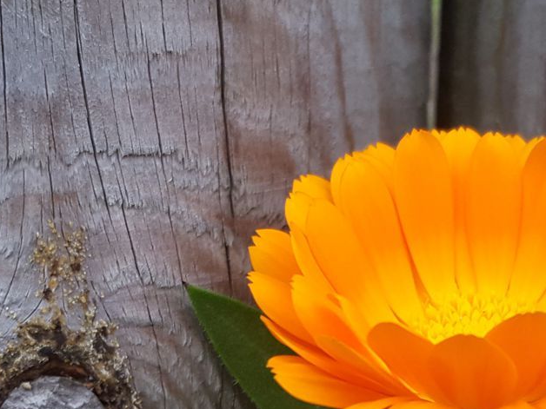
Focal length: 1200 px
Along the viewing direction, how far away is the orange petal seen at x=426, y=209? Report lengths in inches. A rough figure will do. Format: JSON
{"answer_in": 6}
